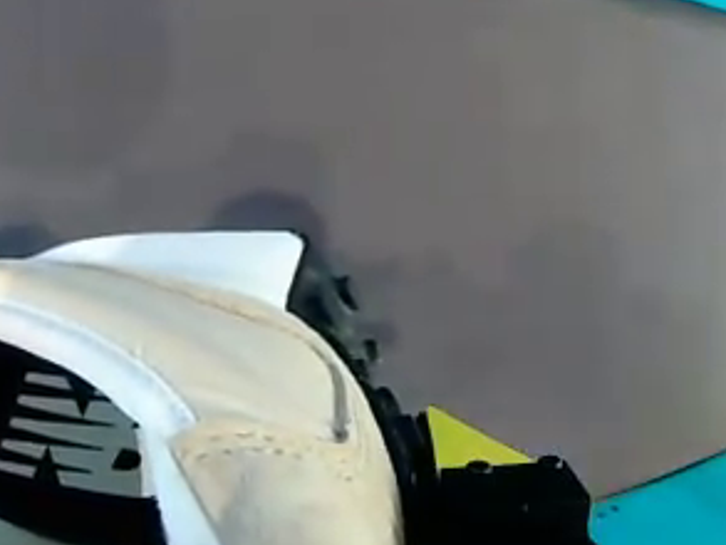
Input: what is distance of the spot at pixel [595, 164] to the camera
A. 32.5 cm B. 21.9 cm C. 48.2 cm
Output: A.
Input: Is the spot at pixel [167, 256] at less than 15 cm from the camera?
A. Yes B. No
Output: A.
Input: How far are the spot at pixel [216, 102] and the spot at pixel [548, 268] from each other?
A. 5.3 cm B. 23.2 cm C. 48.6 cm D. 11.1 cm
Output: B.
